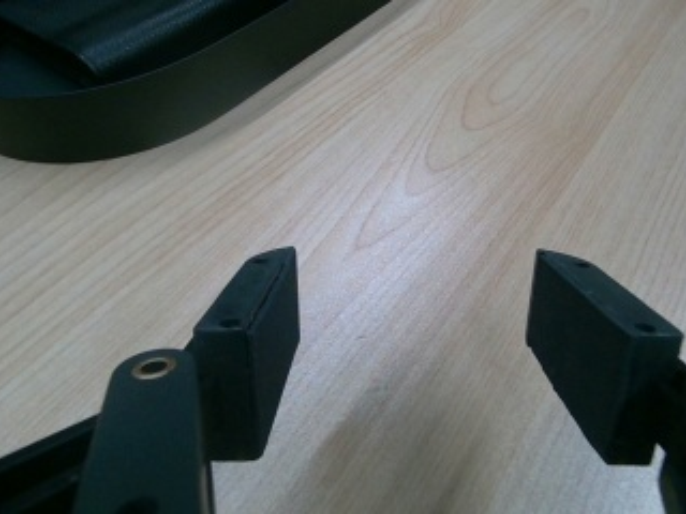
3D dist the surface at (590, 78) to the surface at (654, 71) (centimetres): 3.1
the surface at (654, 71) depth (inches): 8.1
